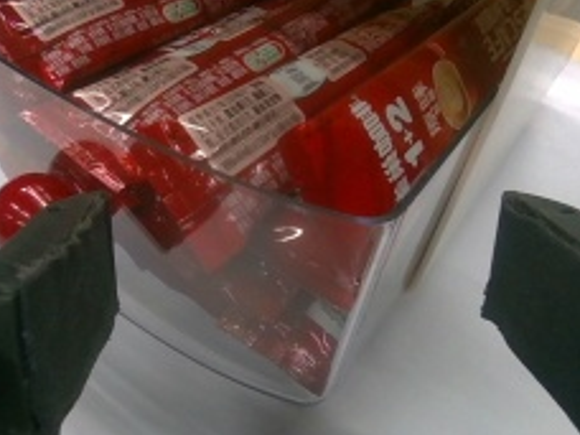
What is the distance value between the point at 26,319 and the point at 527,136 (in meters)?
0.221

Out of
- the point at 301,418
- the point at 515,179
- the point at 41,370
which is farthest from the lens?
the point at 515,179

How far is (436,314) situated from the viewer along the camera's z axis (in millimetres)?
169

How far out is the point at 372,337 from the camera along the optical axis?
0.529 feet

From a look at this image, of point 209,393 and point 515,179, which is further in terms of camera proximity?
point 515,179

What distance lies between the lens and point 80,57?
0.128 meters

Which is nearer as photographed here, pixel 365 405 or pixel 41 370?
pixel 41 370

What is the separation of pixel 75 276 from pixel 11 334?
0.047 ft

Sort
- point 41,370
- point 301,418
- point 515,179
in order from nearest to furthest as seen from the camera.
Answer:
point 41,370, point 301,418, point 515,179

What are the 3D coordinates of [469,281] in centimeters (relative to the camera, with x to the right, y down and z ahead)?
(5.6, 2.0, 17.9)

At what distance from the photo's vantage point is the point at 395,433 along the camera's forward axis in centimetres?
14.3

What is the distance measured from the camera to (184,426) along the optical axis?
138 mm

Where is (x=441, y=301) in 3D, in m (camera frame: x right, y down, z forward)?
(0.045, 0.025, 0.172)

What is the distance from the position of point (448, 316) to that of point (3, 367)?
133mm

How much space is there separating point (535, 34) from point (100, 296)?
0.083m

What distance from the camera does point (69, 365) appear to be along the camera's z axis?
0.075 meters

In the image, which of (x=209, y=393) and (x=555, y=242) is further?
(x=209, y=393)

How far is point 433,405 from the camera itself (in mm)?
150

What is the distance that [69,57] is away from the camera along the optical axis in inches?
4.79

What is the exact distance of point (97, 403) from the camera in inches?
5.47

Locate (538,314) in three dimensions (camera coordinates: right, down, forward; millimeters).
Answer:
(37, 14, 86)

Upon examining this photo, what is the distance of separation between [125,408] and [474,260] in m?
0.116
